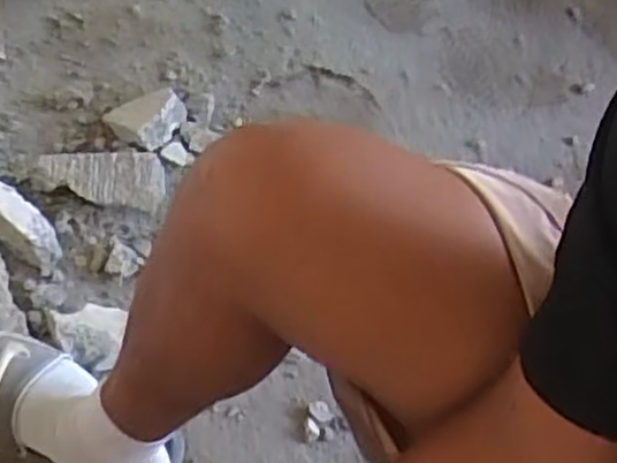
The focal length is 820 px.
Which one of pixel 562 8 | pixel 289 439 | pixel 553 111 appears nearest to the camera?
pixel 289 439

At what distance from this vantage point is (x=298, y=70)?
1.029 m

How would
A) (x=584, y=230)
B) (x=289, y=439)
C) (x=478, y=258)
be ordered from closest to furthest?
(x=584, y=230) < (x=478, y=258) < (x=289, y=439)

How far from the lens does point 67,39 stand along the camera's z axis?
3.375 ft

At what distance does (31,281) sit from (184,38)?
1.216 feet

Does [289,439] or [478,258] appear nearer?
[478,258]

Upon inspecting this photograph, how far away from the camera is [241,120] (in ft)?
3.283

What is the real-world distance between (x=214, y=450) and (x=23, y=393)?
18.8cm

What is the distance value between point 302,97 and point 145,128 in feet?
0.678

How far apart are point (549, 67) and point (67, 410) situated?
0.704 metres

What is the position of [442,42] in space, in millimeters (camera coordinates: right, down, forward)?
(172, -243, 1060)

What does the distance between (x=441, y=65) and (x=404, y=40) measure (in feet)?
0.193

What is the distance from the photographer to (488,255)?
418 millimetres

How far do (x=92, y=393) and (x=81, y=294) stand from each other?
6.62 inches

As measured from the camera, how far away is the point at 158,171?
917 millimetres

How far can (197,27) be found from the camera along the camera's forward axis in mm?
1049

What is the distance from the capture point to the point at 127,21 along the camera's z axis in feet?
3.440

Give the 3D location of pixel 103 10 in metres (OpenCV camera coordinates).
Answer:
(-0.265, -0.284, 1.048)

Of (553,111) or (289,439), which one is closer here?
(289,439)

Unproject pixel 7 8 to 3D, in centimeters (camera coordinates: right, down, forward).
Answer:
(-38.7, -28.6, 104.1)

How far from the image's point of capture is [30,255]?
860 millimetres

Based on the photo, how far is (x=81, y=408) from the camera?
705mm

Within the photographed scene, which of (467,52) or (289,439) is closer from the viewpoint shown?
(289,439)
